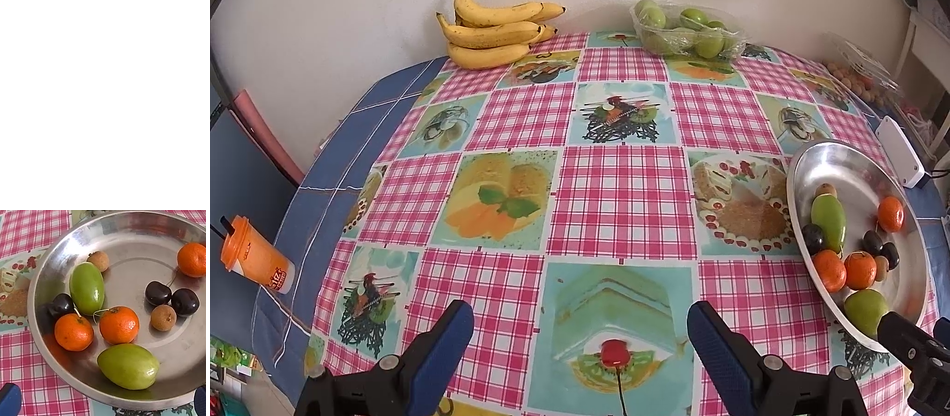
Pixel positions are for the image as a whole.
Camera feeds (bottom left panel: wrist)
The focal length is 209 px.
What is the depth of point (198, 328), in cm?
20.6
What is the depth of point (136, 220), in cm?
24.8
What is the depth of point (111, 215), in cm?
24.1
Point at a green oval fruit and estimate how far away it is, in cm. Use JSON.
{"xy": [128, 366], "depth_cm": 16.6}
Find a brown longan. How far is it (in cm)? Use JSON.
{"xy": [163, 317], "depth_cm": 19.2}
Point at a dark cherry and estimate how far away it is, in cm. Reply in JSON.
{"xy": [62, 305], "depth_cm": 20.6}
